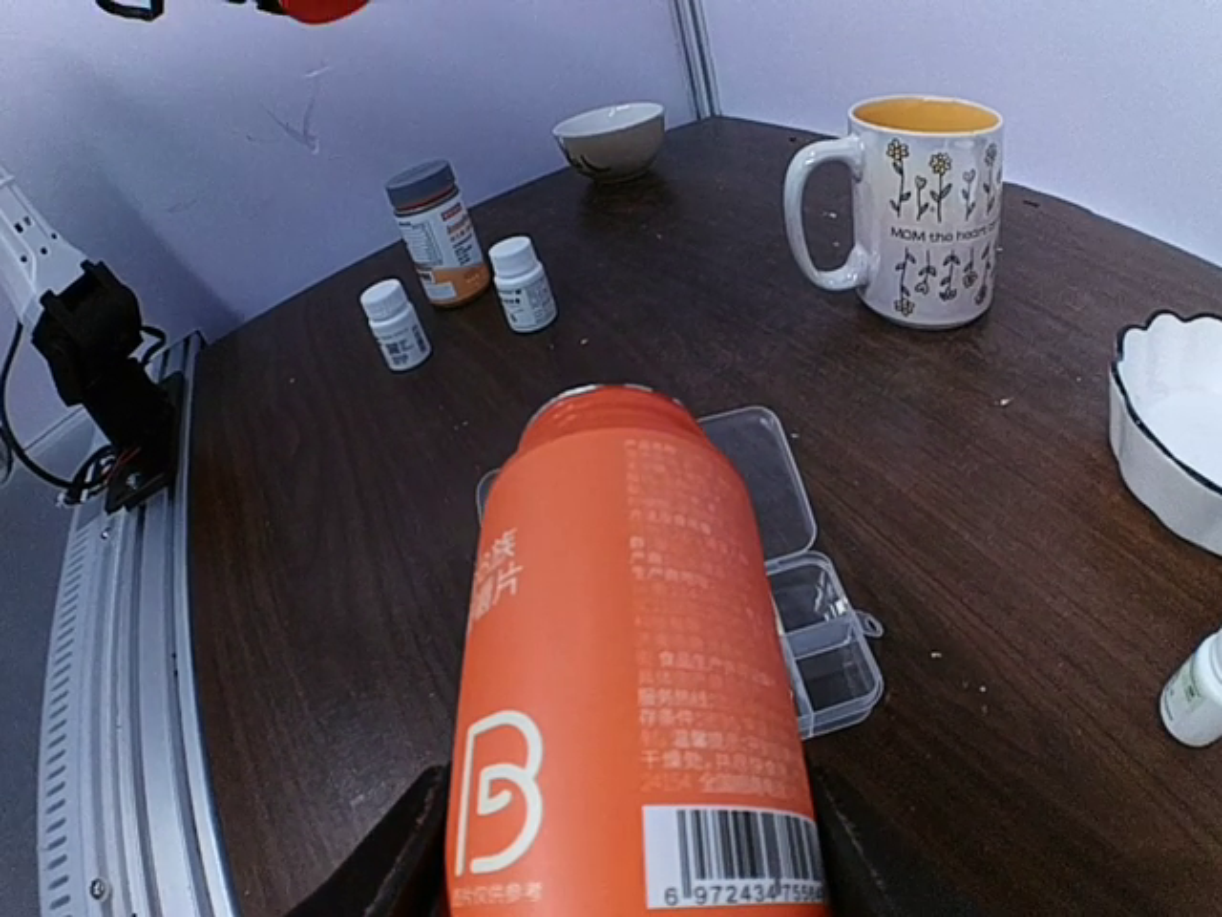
**Name the smaller of the two real objects: the small white bottle located at 524,287 or the white mug.
A. the white mug
B. the small white bottle**
B

**The small white bottle located at 524,287 is the goal; which way does the white mug move relative to the camera: farther or closer?
A. closer
B. farther**
B

**The small white bottle located at 524,287 is the target. Which way does the white scalloped bowl located at 1169,362 have to move in the image to reach it, right or left?
A. left
B. right**
A

**Must the white mug go left or right to be in the horizontal centre of the picture?
A. right
B. left**
B

**On the screen, to get to the white scalloped bowl located at 1169,362, which vertical direction does the orange bottle located at 631,772 need to take?
A. down
B. up**
B

